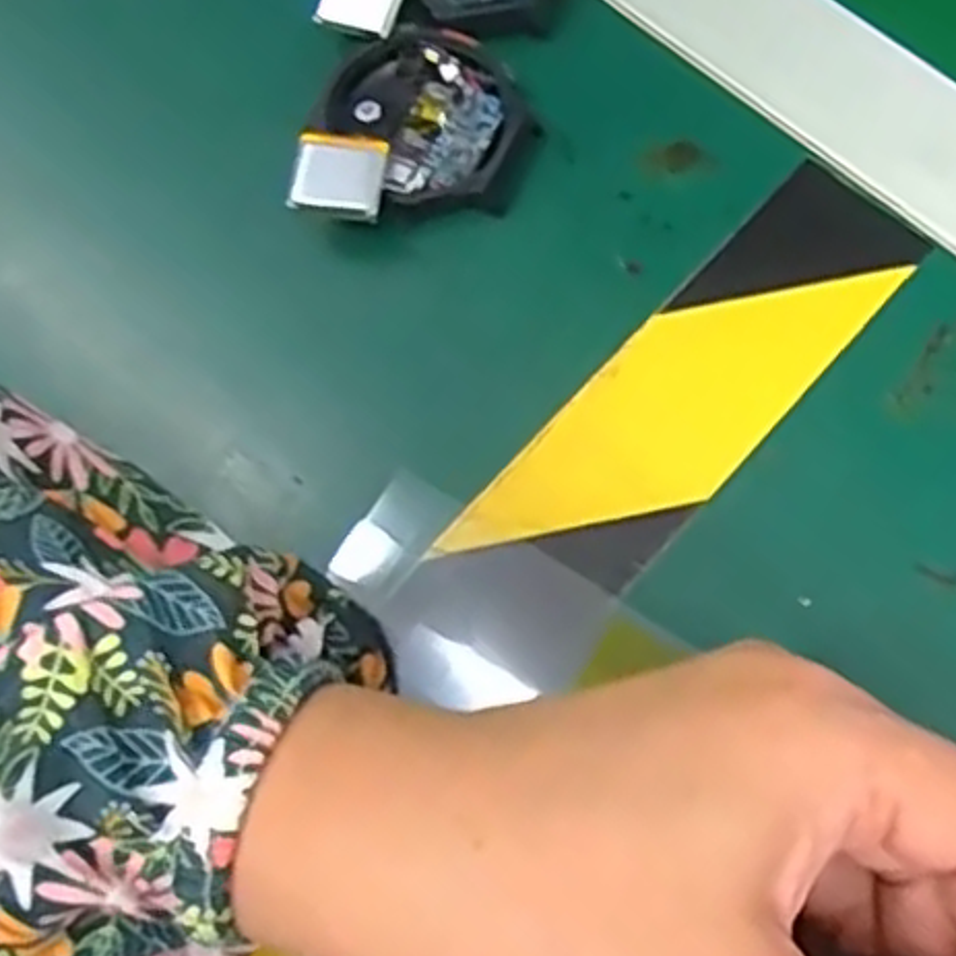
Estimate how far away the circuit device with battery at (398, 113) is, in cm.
29.6
